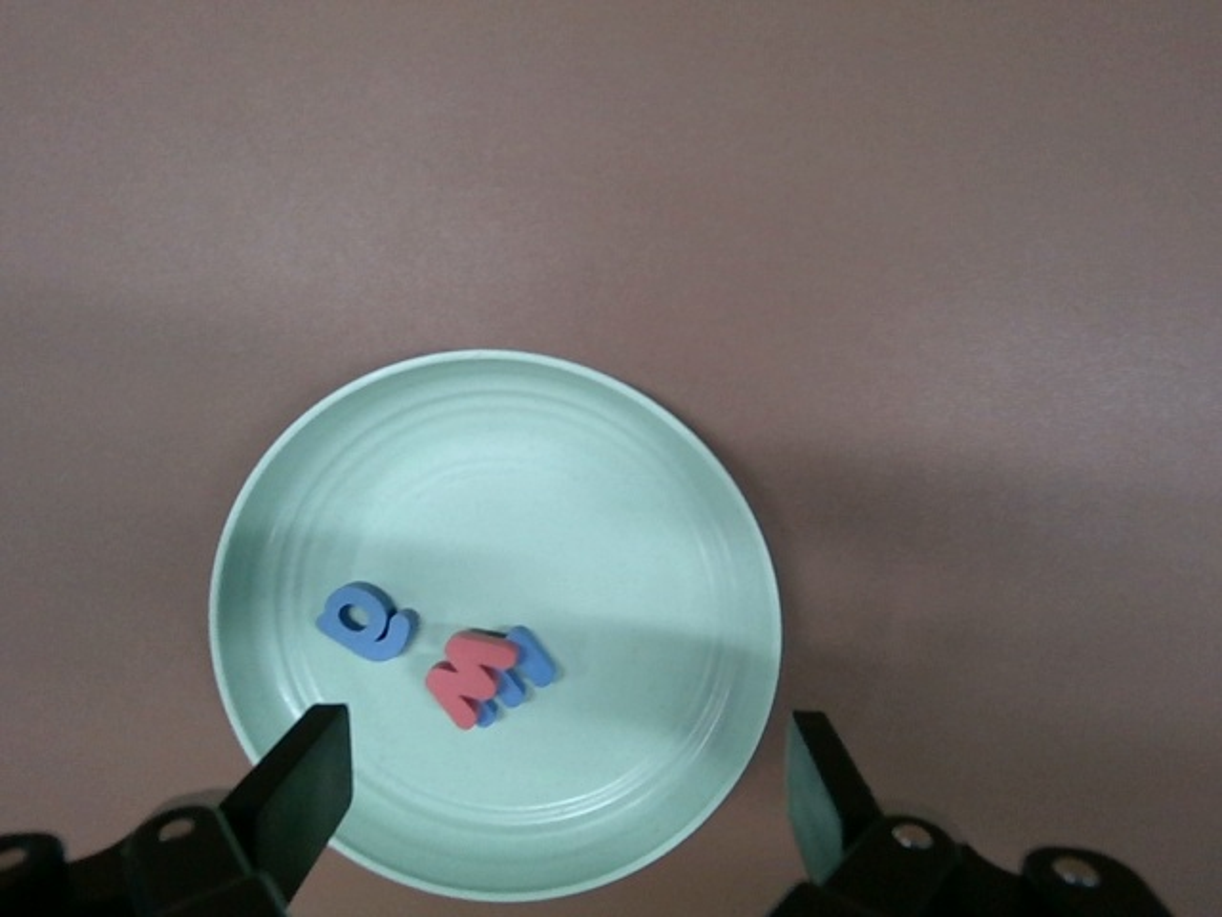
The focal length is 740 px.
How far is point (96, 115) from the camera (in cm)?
26.1
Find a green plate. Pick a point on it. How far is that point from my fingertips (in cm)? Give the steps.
Where the fingertips would meet: pixel (570, 746), depth ≈ 16.4 cm
Green plate: pixel (503, 488), depth ≈ 27.2 cm
Forward = object depth − fingertip depth = 27.2 − 16.4 = 10.8 cm
Right of the fingertips ≈ -3.1 cm
Down from the fingertips ≈ -5.4 cm
Distance = √(forward² + right² + down²) = √(10.8² + (-3.1)² + (-5.4)²) = 12.5 cm
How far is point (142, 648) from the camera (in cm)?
28.7
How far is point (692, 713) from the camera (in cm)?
27.6
